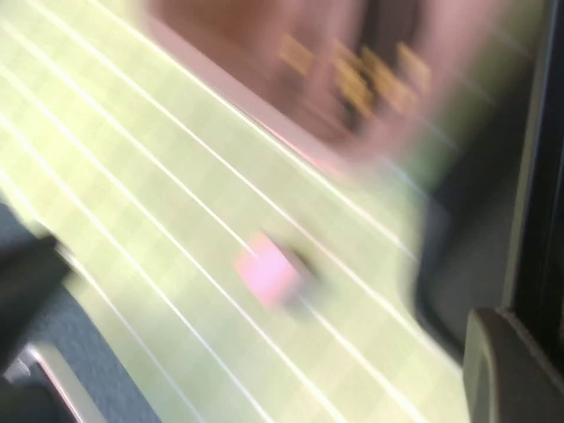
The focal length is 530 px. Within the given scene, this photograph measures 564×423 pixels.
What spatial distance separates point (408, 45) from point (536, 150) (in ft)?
0.980

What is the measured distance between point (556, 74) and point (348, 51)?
31.8 cm

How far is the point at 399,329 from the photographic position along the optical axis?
34.8 centimetres

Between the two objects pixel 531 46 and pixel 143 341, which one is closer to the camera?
pixel 531 46

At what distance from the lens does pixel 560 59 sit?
0.296ft

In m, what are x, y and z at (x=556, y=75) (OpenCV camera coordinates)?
(0.048, -0.024, 0.091)

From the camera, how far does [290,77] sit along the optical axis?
0.415m

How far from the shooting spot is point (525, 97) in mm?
333

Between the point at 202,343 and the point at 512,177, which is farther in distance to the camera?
the point at 202,343

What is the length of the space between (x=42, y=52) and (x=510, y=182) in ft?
1.552

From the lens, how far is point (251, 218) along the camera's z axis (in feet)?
1.354

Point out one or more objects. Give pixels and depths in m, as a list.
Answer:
- stick (556, 147): 0.095 m

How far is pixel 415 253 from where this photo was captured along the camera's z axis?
35.1 centimetres

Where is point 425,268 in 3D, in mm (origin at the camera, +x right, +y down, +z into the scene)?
(95, 38, 347)

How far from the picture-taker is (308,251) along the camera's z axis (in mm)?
387

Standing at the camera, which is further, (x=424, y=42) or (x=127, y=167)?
(x=127, y=167)

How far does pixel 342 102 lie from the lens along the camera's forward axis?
1.278 ft

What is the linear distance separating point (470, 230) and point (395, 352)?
3.69 inches
